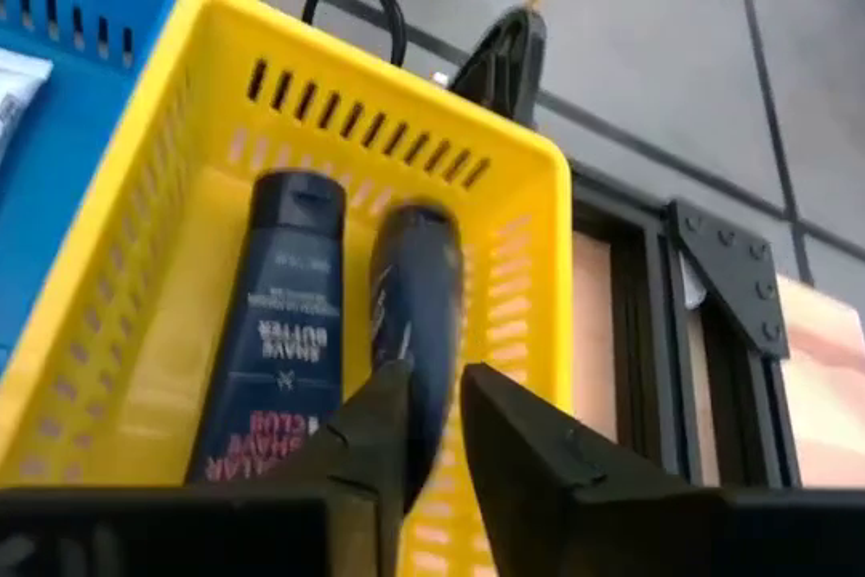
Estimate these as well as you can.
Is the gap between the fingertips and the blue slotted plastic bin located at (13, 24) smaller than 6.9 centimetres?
no
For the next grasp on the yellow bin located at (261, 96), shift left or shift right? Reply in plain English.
Relative to the gripper, the yellow bin located at (261, 96) is on the left.
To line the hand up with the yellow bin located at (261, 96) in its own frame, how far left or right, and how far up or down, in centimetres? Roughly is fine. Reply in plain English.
The alignment correction needed for the yellow bin located at (261, 96) in gripper coordinates is 4 centimetres left and 6 centimetres up.
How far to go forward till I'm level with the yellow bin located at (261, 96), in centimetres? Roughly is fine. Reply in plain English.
The forward offset of the yellow bin located at (261, 96) from the gripper's fingertips along the approach axis is 6 centimetres.
